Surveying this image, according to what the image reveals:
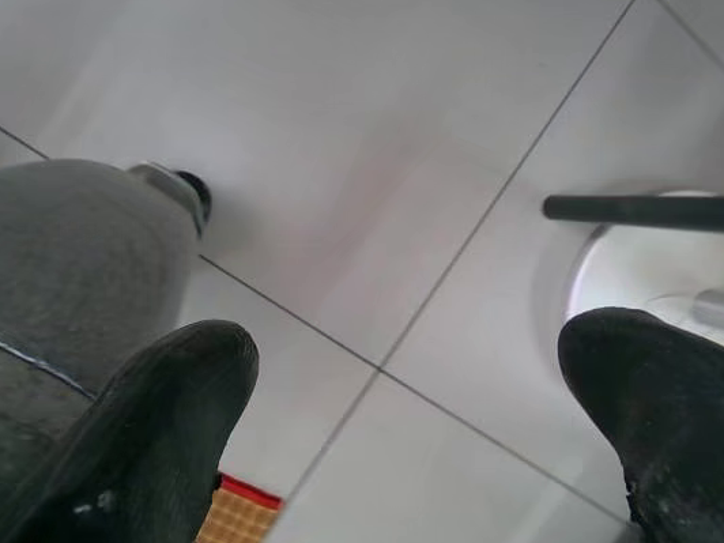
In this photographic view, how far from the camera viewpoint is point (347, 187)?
0.615 m

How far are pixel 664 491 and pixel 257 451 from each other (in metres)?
0.604

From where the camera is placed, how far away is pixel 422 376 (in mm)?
659

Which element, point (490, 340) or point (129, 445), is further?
point (490, 340)

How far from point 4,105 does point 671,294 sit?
0.770 meters

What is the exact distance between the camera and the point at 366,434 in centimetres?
66.4

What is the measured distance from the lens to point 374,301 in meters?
0.637

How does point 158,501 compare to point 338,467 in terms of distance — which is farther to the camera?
point 338,467

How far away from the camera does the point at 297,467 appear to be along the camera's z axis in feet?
2.092

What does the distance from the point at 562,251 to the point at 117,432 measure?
2.191 ft

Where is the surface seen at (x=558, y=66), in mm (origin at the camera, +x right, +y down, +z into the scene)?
(236, -247, 657)

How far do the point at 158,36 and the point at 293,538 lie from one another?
0.579 m

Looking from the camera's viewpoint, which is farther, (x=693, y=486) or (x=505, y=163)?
(x=505, y=163)

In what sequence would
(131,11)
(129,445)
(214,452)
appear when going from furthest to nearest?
(131,11)
(214,452)
(129,445)

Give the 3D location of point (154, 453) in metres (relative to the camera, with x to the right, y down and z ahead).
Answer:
(-0.024, 0.021, 0.063)

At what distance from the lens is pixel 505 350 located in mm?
672

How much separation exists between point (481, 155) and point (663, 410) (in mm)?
598

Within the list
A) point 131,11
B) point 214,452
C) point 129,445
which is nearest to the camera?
point 129,445

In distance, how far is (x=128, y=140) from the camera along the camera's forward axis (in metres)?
0.546

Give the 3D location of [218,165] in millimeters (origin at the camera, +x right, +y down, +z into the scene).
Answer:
(-150, -111, 576)

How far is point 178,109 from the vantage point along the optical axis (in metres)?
0.557

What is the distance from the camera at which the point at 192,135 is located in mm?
564

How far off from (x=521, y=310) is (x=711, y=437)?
0.626m
